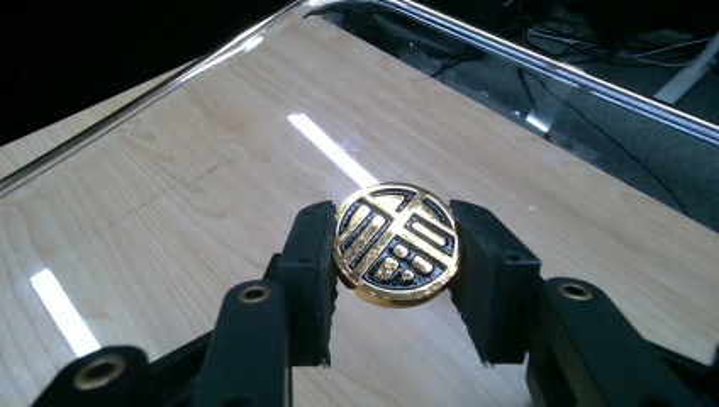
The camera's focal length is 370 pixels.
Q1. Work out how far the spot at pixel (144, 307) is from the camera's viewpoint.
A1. roughly 237 millimeters

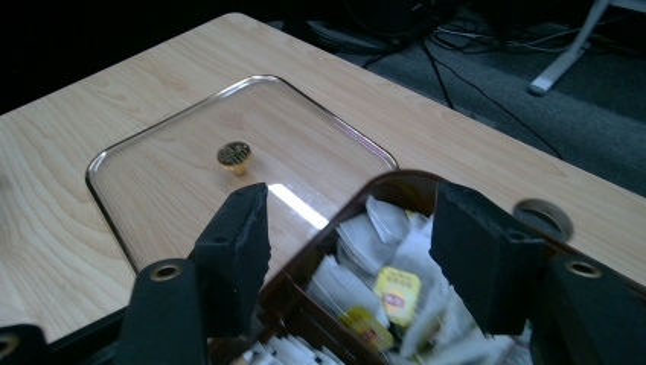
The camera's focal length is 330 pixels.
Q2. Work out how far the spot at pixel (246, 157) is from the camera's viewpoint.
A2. roughly 313 millimeters

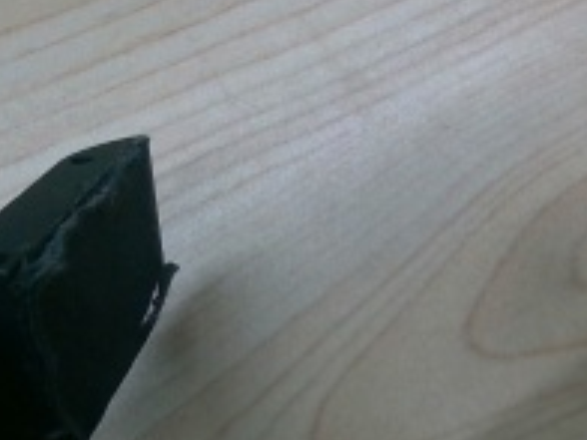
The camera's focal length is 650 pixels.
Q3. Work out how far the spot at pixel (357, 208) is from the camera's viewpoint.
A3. roughly 116 millimeters

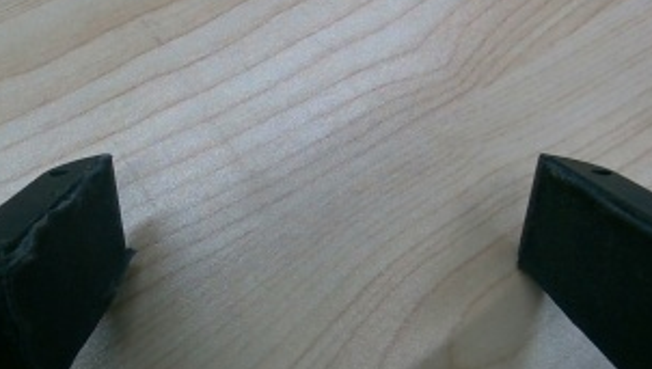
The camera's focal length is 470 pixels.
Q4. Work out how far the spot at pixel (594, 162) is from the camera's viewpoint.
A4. roughly 116 millimeters

